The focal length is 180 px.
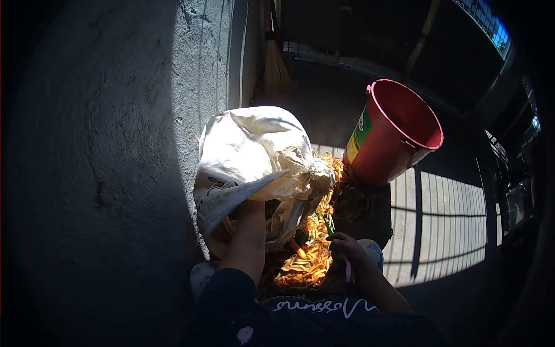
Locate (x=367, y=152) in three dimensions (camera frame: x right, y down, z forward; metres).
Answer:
(0.461, -0.119, 0.794)

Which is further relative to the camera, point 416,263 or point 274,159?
point 416,263

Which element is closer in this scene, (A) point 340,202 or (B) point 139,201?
(B) point 139,201

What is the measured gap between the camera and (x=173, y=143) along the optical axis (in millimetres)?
456

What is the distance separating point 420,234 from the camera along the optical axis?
861 mm

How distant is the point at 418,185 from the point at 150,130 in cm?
153.8

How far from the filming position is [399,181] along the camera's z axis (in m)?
1.018

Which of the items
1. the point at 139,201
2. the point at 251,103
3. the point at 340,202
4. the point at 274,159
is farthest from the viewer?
the point at 251,103

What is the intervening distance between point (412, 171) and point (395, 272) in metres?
0.747

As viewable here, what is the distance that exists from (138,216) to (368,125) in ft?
2.991

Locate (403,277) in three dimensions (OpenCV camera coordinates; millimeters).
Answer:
(809, 636, 761)

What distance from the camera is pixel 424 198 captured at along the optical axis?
0.955m

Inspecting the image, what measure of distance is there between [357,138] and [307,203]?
1.549 ft

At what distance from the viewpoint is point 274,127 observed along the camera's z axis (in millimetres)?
567

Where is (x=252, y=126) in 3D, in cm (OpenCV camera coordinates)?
(-7.9, -17.4, 59.7)

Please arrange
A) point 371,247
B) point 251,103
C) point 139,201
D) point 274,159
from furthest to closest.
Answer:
1. point 251,103
2. point 274,159
3. point 371,247
4. point 139,201

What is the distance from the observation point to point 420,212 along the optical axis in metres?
0.921

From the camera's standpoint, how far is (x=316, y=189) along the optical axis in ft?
1.927

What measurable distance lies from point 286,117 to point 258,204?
0.300 m

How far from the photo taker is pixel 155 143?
37.6 cm

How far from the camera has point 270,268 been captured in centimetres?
76.1

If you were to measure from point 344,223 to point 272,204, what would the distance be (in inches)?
20.09
